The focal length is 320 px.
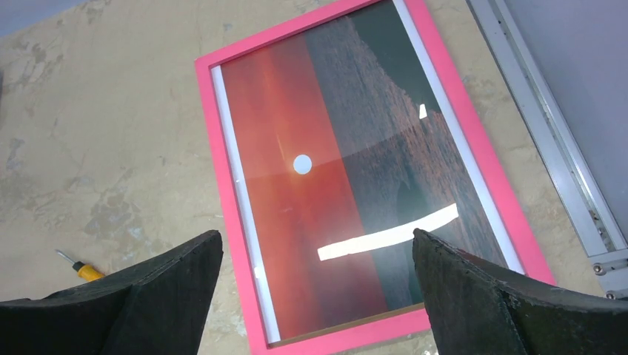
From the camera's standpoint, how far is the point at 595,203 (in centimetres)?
35.3

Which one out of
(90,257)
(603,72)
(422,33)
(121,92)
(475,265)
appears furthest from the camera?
(121,92)

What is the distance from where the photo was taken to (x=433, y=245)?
121 millimetres

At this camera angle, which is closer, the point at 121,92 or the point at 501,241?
the point at 501,241

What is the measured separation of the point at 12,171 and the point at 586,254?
82.6 cm

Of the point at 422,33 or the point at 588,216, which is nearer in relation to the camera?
the point at 588,216

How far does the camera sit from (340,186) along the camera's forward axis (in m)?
0.399

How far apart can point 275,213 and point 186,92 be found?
245 mm

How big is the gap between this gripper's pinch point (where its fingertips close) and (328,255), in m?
0.247

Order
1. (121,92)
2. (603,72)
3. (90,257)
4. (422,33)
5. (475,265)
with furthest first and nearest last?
(121,92) > (90,257) > (422,33) > (603,72) > (475,265)

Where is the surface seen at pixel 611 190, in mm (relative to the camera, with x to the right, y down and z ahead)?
(324, 9, 354)

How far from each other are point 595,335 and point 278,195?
37.6 cm

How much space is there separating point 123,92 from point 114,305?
0.553 metres

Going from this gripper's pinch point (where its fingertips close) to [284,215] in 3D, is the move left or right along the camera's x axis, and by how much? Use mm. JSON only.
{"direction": "left", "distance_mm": 44}

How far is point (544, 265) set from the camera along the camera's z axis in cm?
33.3

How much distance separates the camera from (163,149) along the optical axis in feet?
1.564

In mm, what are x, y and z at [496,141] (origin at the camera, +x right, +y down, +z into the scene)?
(209, -48, 379)

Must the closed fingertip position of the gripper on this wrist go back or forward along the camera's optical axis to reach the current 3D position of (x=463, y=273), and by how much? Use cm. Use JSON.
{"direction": "back", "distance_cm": 5.4}

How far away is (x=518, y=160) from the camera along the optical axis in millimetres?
369

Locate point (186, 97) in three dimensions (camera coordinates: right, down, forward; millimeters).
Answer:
(-204, -128, 488)

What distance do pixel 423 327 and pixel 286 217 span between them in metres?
0.200

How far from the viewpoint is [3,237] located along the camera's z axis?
0.505 m

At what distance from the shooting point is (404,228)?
37.5 cm

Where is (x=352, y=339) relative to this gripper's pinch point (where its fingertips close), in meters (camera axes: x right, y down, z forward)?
(0.037, 0.148, 0.207)

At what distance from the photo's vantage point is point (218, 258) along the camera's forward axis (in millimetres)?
145

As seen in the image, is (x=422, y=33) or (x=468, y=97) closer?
(x=468, y=97)

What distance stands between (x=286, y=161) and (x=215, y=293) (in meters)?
0.193
